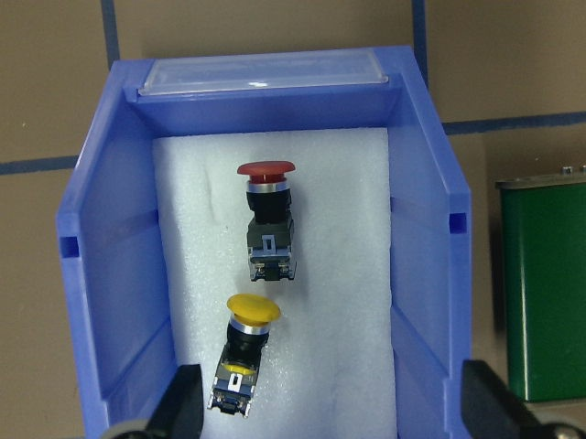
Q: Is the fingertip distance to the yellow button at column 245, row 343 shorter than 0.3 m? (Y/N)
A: Y
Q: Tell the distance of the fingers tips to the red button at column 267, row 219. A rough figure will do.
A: 5 in
